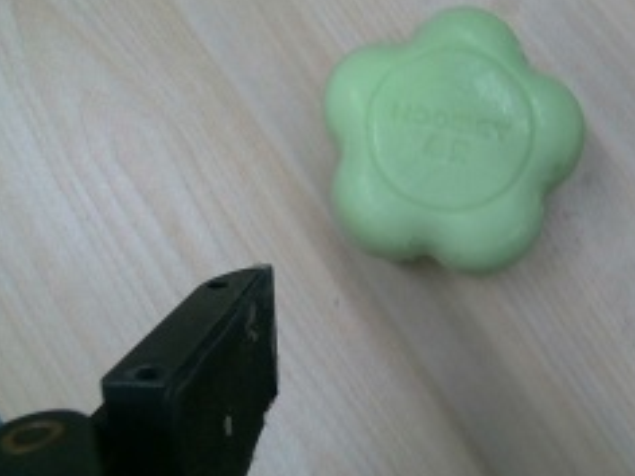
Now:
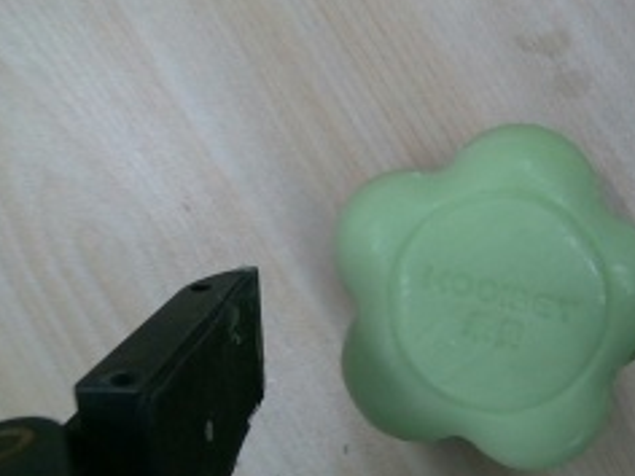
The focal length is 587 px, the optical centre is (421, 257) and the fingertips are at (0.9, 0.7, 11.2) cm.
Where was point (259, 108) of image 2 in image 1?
[259, 31]
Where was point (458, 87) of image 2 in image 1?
[416, 11]
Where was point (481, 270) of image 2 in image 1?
[435, 104]
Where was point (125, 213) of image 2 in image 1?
[152, 122]
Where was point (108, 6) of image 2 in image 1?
out of view
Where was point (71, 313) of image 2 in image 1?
[124, 232]
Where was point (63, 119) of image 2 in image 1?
[103, 51]
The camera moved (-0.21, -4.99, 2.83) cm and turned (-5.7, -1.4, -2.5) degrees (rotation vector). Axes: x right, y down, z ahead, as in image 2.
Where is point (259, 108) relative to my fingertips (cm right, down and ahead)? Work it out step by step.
Same point in image 1: (259, 31)
Lens distortion: small
With the camera's turn undone = (259, 31) rotated by (5.7, 1.4, 2.5) degrees = (279, -44)
Parallax in y = -44 - 108 = -152 px
Pixels from centre = -44 - 257 = -301 px
Depth = (focal length × move down - pixels from centre × move ahead) / parallax = (587 × (-4.99) - (-301) × 2.83) / (-152) = (-2929.13 - (-851.83)) / (-152) = -2077.3 / (-152) = 13.7 cm
Right of the camera = (x - centre x) × depth / focal length = (259 - 421) × 13.7 / 587 = -3.8 cm
Down from the camera = (y - centre y) × depth / focal length = (108 - 257) × 13.7 / 587 = -3.5 cm
Offset = (right, down, depth) - fingertips = (-3.8, -3.5, 13.7) - (0.9, 0.7, 11.2) = (-4.7, -4.2, 2.5) cm
Would closing now pinch that exact spot? no
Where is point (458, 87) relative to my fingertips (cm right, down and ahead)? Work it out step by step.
Same point in image 1: (416, 11)
Lens distortion: small
With the camera's turn undone = (416, 11) rotated by (5.7, 1.4, 2.5) degrees = (443, -61)
Parallax in y = -61 - 87 = -148 px
Pixels from centre = -61 - 257 = -318 px
Depth = (focal length × move down - pixels from centre × move ahead) / parallax = (587 × (-4.99) - (-318) × 2.83) / (-148) = (-2929.13 - (-899.94)) / (-148) = -2029.19 / (-148) = 13.7 cm
Right of the camera = (x - centre x) × depth / focal length = (458 - 421) × 13.7 / 587 = 0.9 cm
Down from the camera = (y - centre y) × depth / focal length = (87 - 257) × 13.7 / 587 = -4.0 cm
Offset = (right, down, depth) - fingertips = (0.9, -4.0, 13.7) - (0.9, 0.7, 11.2) = (0.0, -4.7, 2.5) cm
Would closing now pinch that exact spot? no
